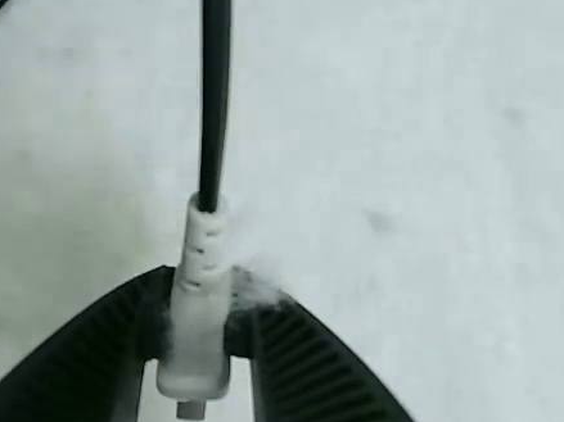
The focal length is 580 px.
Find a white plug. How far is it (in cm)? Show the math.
Position in the image: (193, 371)
Edges: (171, 303), (228, 313)
Apparent size = sqrt((228 - 171)^2 + (313 - 303)^2) = 58 px
Real size ≈ 1.2 cm
Depth = focal length * real size / apparent size = 580 * 1.2 / 58 = 12.0 cm
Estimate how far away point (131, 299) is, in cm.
12.1
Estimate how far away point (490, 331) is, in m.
0.167
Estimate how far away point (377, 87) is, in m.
0.175
